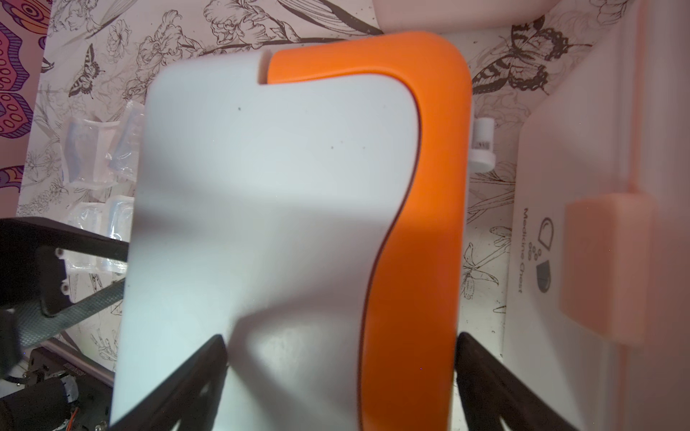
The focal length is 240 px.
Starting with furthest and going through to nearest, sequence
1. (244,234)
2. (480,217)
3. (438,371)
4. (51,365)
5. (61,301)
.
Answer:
(51,365) → (480,217) → (61,301) → (244,234) → (438,371)

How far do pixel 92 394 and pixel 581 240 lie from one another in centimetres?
54.6

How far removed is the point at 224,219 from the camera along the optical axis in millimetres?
101

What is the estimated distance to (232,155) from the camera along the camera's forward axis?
3.99 inches

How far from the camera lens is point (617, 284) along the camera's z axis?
0.078 metres

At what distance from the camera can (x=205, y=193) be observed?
4.12 inches

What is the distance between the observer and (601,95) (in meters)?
0.102

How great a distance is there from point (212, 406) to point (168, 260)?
5.9 centimetres

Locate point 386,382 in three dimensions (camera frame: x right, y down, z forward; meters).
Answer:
(0.016, 0.051, 0.078)

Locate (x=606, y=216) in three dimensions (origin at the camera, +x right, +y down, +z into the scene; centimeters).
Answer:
(9.2, 0.2, 8.3)

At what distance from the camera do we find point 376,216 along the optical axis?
0.082m

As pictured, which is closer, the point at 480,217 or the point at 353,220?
the point at 353,220

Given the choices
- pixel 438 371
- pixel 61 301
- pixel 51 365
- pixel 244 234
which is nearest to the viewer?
pixel 438 371

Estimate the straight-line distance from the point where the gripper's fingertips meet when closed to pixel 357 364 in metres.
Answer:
0.016

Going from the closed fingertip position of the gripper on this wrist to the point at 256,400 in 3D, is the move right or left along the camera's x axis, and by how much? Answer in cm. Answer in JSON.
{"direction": "left", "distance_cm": 3.2}

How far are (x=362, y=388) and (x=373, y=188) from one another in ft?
0.205

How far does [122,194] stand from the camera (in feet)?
1.160

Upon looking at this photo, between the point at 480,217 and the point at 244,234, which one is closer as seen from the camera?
the point at 244,234

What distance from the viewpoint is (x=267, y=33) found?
0.293 metres

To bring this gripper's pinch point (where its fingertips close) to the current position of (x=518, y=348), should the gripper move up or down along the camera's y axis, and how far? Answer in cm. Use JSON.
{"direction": "down", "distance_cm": 3.8}

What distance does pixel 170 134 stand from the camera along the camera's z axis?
11.2 cm

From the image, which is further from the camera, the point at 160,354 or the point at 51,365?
the point at 51,365

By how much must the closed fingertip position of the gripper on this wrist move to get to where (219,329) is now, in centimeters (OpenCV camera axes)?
(-5.0, -0.5, 0.5)

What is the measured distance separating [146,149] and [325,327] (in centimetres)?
11.3

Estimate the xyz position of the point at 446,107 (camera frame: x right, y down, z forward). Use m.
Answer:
(0.035, -0.031, 0.079)

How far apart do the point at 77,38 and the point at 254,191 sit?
58.7cm
